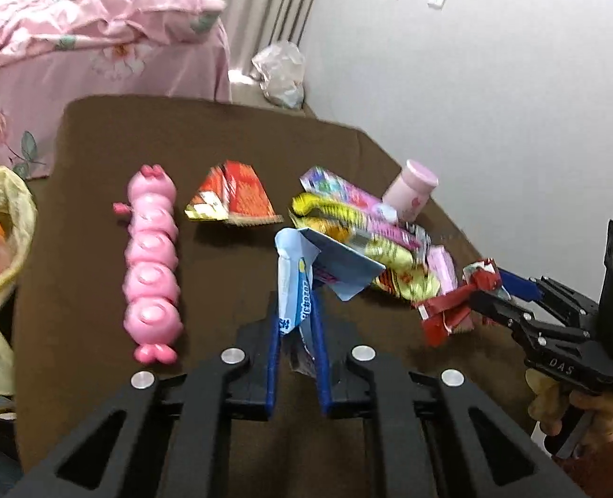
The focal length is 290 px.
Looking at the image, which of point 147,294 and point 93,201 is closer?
point 147,294

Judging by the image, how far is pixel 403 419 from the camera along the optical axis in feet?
0.176

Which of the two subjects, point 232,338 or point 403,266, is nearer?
point 232,338

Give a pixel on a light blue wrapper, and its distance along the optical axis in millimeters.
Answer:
(339, 267), 144 millimeters

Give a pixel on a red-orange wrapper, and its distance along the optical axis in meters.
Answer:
(230,198), 0.223 meters

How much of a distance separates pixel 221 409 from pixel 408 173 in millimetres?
338

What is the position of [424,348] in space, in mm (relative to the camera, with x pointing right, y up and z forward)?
(100, -85, 222)

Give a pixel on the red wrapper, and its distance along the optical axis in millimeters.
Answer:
[443,312], 188 millimeters

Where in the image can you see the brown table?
(98, 142)

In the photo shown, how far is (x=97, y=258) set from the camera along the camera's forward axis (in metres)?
0.162

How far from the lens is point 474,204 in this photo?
0.763 m

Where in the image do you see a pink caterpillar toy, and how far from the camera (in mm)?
(153, 260), 158 mm

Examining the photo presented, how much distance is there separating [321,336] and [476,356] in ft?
0.766

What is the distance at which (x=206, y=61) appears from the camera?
0.403 meters

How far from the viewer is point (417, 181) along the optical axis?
329 millimetres

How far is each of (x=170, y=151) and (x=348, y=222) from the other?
0.201 metres

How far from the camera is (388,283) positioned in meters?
0.245

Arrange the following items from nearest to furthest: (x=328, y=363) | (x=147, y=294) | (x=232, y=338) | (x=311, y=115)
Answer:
(x=328, y=363) → (x=147, y=294) → (x=232, y=338) → (x=311, y=115)

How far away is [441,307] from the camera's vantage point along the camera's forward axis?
0.605ft

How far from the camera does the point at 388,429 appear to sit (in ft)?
0.168

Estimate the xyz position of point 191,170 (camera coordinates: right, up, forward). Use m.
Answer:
(-0.115, 0.078, 0.265)

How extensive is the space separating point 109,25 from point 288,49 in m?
1.600
